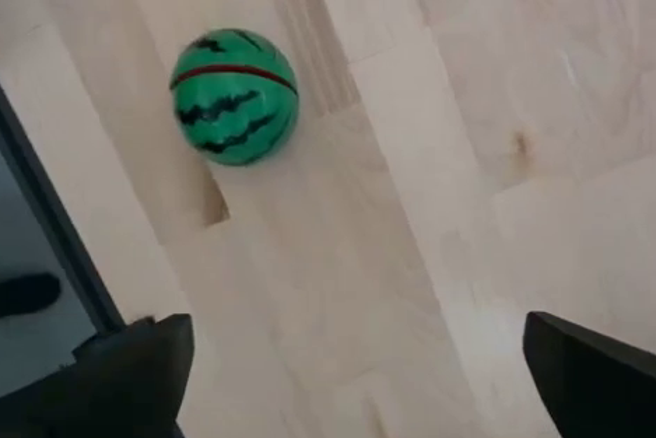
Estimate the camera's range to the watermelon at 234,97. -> 19.3 centimetres
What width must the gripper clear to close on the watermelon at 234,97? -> 5.8 centimetres
